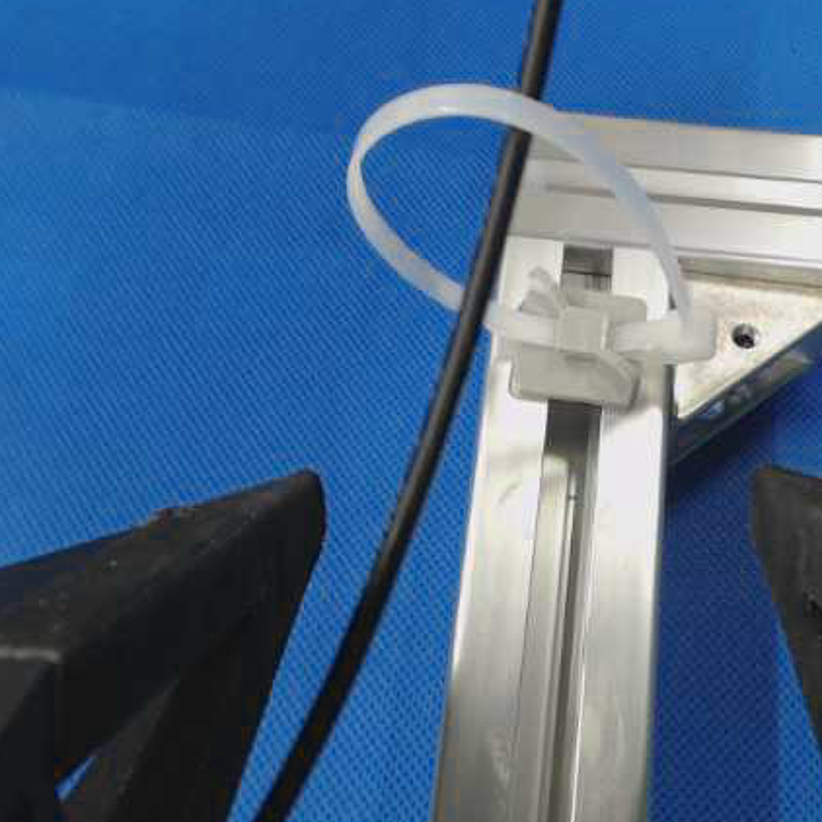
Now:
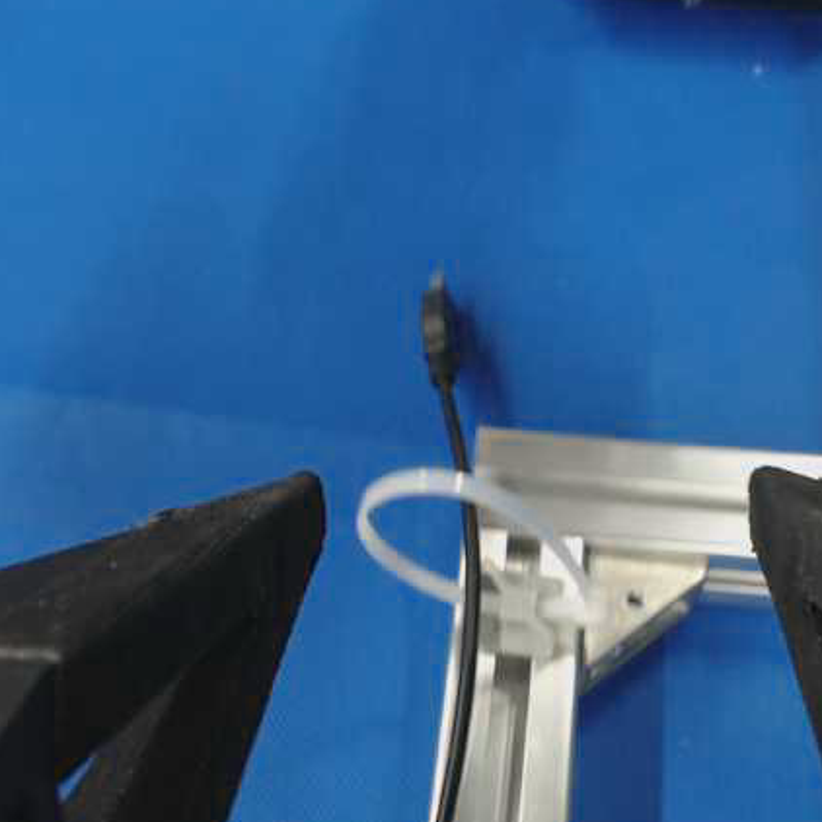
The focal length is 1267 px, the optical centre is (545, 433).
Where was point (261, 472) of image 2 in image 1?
[231, 185]
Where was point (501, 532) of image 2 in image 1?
[555, 243]
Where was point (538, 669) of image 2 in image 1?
[609, 425]
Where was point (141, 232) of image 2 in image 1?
out of view
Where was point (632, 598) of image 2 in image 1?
[740, 335]
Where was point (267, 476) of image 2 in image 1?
[238, 190]
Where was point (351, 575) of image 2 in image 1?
[349, 317]
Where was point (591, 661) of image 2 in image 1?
[684, 417]
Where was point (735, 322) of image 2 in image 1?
out of view
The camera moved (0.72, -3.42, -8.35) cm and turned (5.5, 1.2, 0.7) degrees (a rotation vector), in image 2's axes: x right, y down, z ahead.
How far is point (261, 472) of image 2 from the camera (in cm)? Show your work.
Match in image 1: (231, 185)
Lens distortion: small
Corrected for the turn = (231, 185) rotated by (-5.5, -1.2, -0.7) degrees = (205, 312)
Parallax in y = 312 - 472 = -160 px
Pixels from centre = 312 - 433 = -121 px
Depth = (focal length * move down - pixels from centre * move ahead) / parallax = (1267 * (-3.42) - (-121) * (-8.35)) / (-160) = (-4333.14 - 1010.35) / (-160) = -5343.49 / (-160) = 33.4 cm
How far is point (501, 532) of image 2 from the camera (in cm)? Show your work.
Match in image 1: (555, 243)
Lens distortion: small
Corrected for the turn = (555, 243) rotated by (-5.5, -1.2, -0.7) degrees = (527, 366)
Parallax in y = 366 - 532 = -166 px
Pixels from centre = 366 - 433 = -67 px
Depth = (focal length * move down - pixels from centre * move ahead) / parallax = (1267 * (-3.42) - (-67) * (-8.35)) / (-166) = (-4333.14 - 559.45) / (-166) = -4892.59 / (-166) = 29.5 cm
